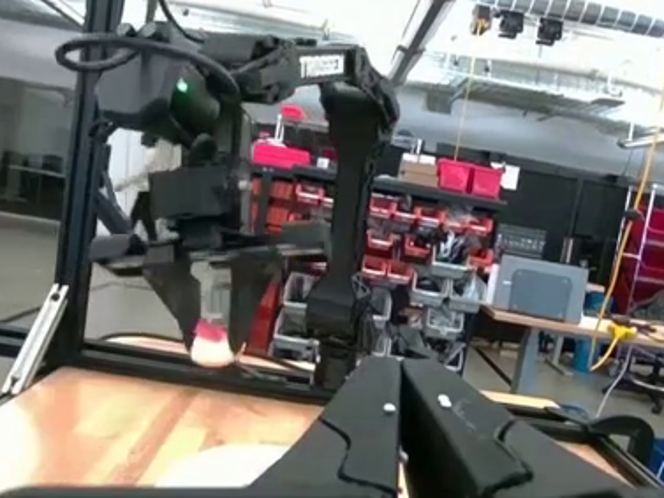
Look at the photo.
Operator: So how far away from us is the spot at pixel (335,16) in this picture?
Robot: 456.0 centimetres.
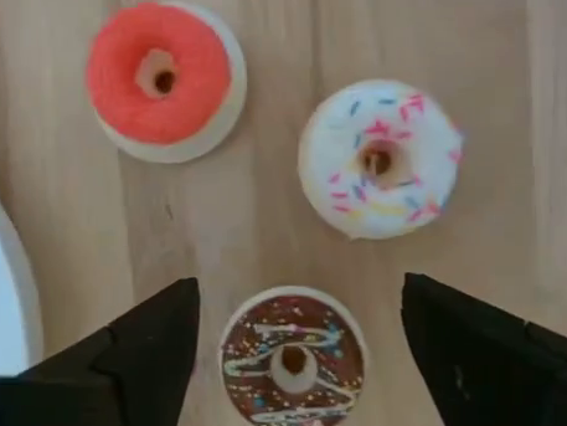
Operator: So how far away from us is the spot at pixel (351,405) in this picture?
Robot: 12.3 centimetres.
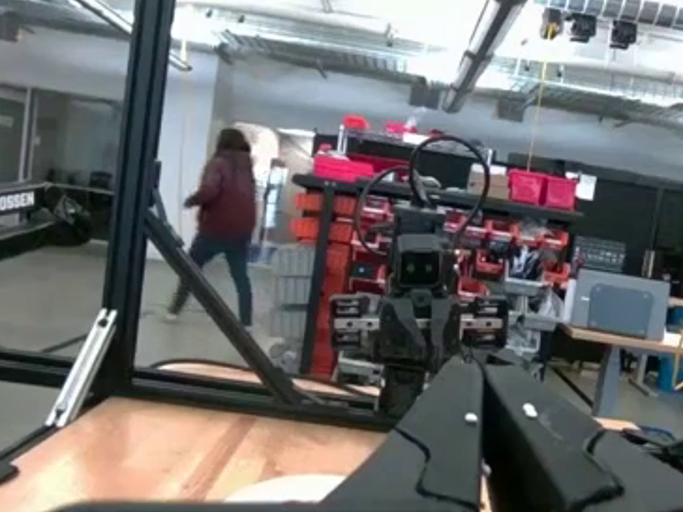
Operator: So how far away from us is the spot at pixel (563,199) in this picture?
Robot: 238.1 centimetres.
